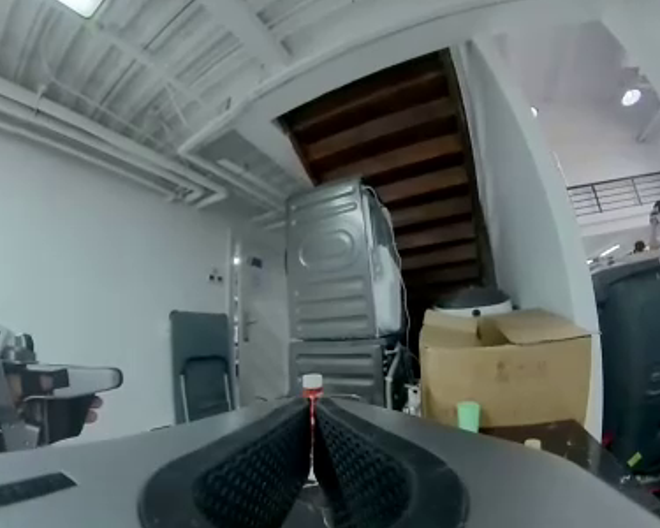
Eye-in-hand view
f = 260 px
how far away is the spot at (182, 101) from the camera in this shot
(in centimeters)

163.0 centimeters

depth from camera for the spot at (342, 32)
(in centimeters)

123.5 centimeters

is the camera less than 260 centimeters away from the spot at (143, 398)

yes

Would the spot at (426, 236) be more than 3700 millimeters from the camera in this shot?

no

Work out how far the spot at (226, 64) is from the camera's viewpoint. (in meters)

1.433 meters

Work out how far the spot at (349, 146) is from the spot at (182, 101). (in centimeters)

131.2 centimeters

